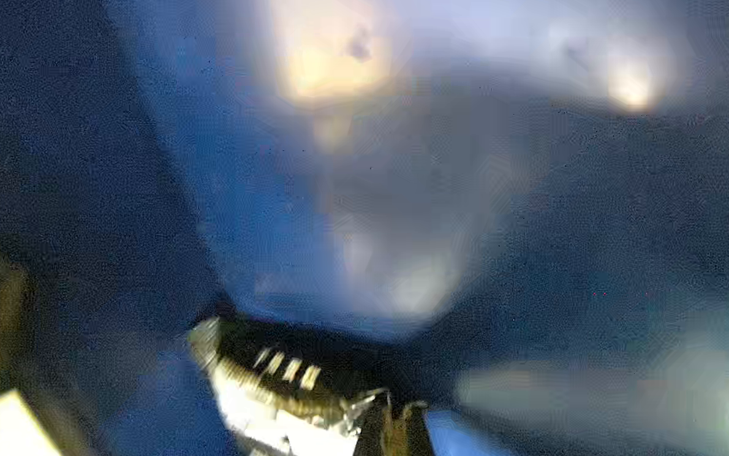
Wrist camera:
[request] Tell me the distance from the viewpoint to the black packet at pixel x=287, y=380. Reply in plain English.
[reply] The depth is 5.0 in.
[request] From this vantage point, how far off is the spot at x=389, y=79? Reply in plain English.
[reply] Estimated at 3.3 in.
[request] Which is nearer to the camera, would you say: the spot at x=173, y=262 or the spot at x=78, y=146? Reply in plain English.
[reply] Closer: the spot at x=78, y=146
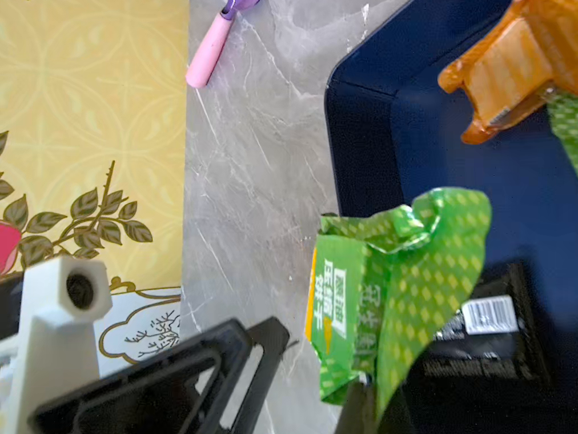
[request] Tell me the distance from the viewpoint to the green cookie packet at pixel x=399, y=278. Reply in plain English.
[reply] The depth is 3.5 in.
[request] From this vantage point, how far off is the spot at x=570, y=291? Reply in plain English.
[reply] Estimated at 6.2 in.
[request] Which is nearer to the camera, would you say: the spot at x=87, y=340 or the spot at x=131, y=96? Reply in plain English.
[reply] Closer: the spot at x=87, y=340
